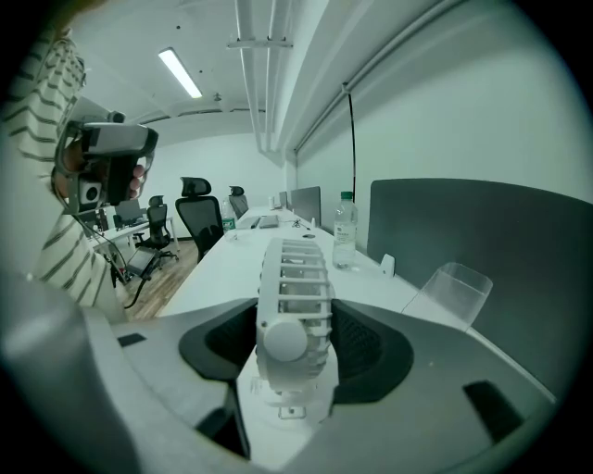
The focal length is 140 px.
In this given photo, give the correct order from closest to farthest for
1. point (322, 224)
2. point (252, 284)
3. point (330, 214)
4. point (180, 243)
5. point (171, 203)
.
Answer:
point (252, 284), point (330, 214), point (322, 224), point (171, 203), point (180, 243)

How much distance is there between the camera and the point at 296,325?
0.068 meters

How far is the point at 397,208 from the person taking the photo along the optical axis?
29.3 cm

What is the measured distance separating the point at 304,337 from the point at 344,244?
1.097ft

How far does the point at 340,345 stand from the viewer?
0.071 m

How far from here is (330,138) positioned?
1.133 meters

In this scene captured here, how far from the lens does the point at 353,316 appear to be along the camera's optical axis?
0.211 feet

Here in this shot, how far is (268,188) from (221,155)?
1315 mm

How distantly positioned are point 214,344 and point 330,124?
151.4cm

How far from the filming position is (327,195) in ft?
4.436

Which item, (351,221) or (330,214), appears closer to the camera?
(351,221)

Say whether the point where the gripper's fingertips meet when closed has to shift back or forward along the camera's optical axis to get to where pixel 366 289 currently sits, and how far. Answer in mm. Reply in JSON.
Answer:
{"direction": "forward", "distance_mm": 196}

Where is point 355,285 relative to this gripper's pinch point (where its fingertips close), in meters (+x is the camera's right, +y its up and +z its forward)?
(0.157, -0.080, 0.214)

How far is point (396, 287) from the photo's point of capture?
0.289 meters

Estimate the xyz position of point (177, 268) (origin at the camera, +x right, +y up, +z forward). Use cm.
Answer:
(-184.0, -57.3, 177.0)

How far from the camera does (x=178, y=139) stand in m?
2.384

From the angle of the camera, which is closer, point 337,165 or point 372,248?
point 372,248

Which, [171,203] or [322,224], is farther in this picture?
[171,203]

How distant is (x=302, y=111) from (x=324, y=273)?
163.6 centimetres

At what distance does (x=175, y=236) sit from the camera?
7.962 feet

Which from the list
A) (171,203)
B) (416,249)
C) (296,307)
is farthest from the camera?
(171,203)

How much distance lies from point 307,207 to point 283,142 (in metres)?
2.080

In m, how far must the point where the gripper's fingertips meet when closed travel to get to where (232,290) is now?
0.275

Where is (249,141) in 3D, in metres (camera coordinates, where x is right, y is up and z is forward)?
(-1.040, 2.091, 2.785)

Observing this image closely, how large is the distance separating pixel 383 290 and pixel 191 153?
3.975m

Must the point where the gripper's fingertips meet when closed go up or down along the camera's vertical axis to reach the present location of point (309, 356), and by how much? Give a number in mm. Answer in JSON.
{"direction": "down", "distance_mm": 22}

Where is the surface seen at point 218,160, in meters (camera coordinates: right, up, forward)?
(-1.733, 1.620, 2.716)
